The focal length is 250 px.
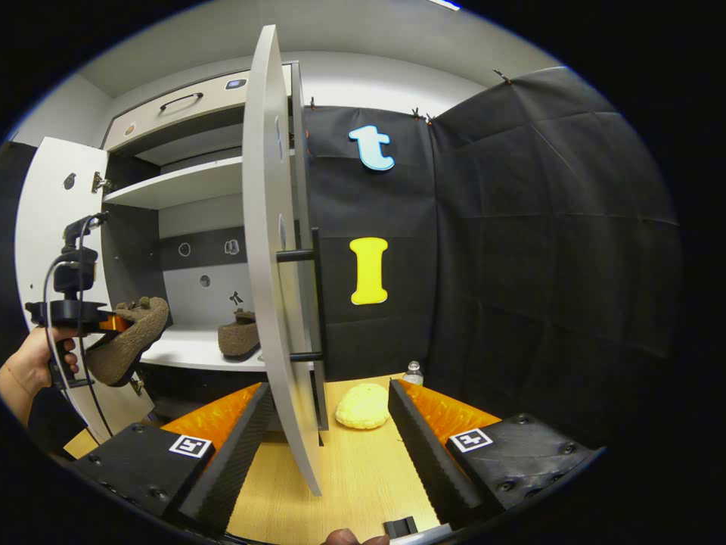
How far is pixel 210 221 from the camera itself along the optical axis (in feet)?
2.04

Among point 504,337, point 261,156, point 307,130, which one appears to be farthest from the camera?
point 307,130

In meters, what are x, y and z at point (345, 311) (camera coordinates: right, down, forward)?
(-0.072, 0.193, 1.040)

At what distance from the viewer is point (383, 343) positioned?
1.11 metres

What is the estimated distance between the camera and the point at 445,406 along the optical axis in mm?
99

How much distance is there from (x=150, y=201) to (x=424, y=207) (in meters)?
1.11

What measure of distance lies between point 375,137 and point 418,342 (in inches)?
46.03

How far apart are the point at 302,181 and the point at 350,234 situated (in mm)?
649

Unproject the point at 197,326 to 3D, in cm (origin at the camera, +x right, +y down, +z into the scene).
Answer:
(-51.5, 19.5, 61.1)

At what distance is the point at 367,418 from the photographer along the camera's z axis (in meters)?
0.57

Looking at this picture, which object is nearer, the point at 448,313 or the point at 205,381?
the point at 205,381

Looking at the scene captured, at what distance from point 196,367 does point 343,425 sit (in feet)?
1.49

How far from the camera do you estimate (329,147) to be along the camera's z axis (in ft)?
3.16

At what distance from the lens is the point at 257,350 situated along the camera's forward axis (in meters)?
0.48

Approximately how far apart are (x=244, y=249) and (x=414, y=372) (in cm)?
64.8

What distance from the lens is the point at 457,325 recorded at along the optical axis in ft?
3.39

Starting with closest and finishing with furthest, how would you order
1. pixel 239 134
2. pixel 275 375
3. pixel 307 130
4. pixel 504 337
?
pixel 275 375
pixel 239 134
pixel 504 337
pixel 307 130

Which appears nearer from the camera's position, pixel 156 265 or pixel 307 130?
pixel 156 265

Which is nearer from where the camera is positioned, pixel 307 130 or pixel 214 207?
pixel 214 207

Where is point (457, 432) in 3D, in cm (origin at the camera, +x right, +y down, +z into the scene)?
(4.4, 7.5, 7.5)

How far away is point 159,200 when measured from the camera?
1.525 ft

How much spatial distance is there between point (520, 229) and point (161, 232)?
1.21 m

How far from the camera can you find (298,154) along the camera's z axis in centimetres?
36.0
